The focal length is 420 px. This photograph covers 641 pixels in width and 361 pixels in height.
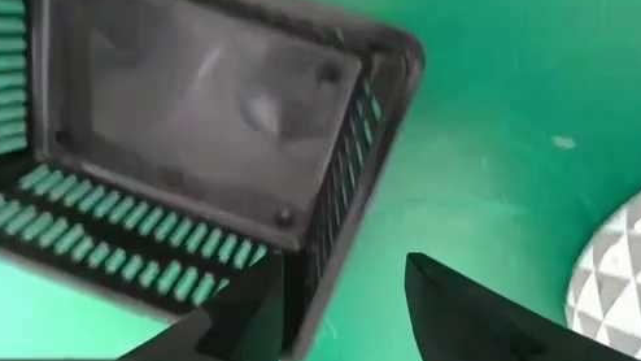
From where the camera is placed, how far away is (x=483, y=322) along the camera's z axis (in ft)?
0.224

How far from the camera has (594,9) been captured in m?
0.153

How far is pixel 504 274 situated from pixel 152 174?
17.3 centimetres

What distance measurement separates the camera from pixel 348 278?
209 millimetres

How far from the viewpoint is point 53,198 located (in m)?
0.187

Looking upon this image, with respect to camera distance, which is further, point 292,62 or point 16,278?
point 16,278

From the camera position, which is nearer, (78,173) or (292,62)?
(292,62)

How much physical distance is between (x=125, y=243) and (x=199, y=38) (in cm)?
9.3

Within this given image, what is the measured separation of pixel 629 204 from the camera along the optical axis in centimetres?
17.3

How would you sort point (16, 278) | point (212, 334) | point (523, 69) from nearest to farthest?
point (212, 334) → point (523, 69) → point (16, 278)

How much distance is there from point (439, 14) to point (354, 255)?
110 millimetres

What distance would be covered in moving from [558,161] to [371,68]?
0.085m

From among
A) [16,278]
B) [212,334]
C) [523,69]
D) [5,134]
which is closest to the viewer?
[212,334]

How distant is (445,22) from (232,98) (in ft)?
0.295

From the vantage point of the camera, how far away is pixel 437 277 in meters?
0.089

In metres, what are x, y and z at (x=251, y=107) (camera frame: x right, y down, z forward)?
(-0.030, -0.031, 0.183)

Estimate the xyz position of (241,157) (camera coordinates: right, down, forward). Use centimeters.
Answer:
(-3.6, -1.0, 19.2)

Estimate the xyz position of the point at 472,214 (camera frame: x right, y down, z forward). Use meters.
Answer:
(0.067, 0.015, 0.187)

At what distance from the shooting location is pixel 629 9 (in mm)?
152

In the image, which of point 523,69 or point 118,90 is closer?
point 523,69

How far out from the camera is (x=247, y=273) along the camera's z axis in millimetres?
90

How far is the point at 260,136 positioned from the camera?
0.615ft

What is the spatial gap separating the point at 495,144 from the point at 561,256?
0.201 feet
